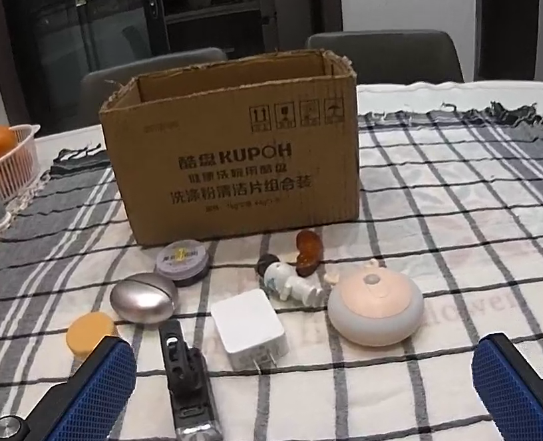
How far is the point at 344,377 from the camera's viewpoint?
10.25 inches

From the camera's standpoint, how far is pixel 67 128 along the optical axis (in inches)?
70.78

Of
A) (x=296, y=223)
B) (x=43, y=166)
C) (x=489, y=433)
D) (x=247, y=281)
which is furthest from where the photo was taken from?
(x=43, y=166)

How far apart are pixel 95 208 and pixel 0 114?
1611 mm

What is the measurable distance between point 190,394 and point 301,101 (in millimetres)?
242

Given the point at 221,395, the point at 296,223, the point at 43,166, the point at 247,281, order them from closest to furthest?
the point at 221,395
the point at 247,281
the point at 296,223
the point at 43,166

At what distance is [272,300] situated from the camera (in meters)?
0.333

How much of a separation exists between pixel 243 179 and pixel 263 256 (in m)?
0.072

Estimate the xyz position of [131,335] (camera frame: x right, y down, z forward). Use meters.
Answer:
(-0.117, 0.094, 0.316)

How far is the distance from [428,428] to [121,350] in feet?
0.661

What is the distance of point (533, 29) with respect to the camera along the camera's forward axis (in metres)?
2.435

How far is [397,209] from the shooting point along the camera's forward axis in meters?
0.420

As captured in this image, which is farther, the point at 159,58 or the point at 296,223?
the point at 159,58

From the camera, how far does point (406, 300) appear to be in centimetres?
27.4

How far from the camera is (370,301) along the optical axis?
0.275m

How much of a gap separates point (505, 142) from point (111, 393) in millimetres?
610

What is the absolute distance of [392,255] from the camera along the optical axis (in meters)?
0.360

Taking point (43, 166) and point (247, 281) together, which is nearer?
point (247, 281)

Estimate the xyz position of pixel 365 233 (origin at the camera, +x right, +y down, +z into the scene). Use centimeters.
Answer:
(9.2, 1.3, 39.3)

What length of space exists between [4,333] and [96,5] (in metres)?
1.642

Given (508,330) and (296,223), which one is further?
(296,223)

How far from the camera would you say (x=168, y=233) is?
1.323 ft

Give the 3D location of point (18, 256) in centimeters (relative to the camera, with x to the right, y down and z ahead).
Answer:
(-31.2, 4.4, 43.5)
